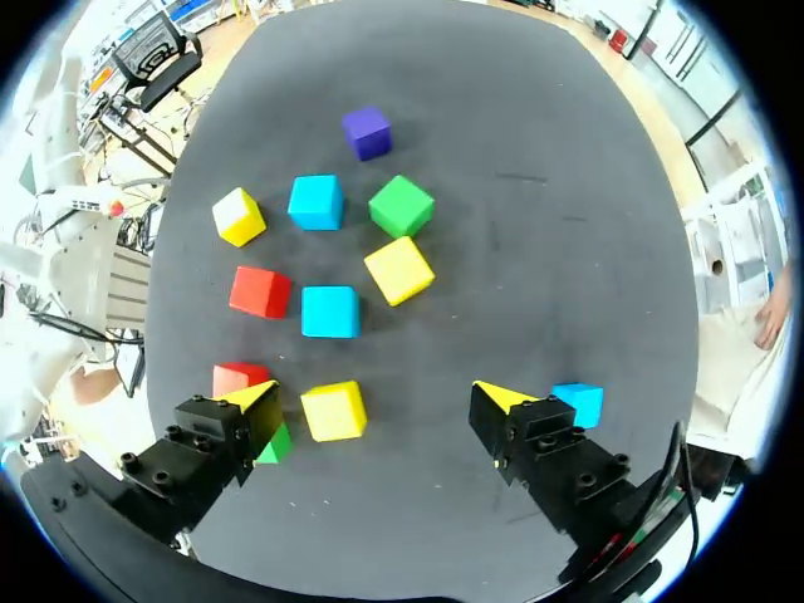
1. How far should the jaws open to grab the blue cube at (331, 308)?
3.4 cm
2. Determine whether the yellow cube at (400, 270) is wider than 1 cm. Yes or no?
yes
